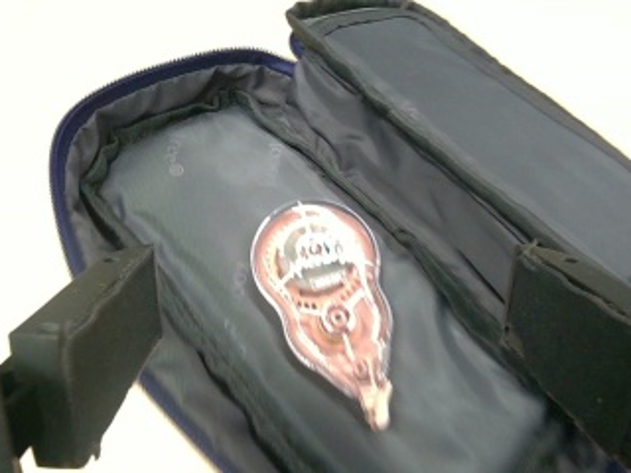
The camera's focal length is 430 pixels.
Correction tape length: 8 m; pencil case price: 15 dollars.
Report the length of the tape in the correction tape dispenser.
The correction tape is 8 m long.
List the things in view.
Open pencil case, correction tape dispenser, gripper fingers
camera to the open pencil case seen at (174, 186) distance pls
roughly 0.196 m
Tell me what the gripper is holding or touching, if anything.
The gripper doesn't appear to be holding anything, as its fingers are apart with nothing gripped between them.
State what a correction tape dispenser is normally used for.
It is used to cover writing mistakes on paper with a strip of white tape.
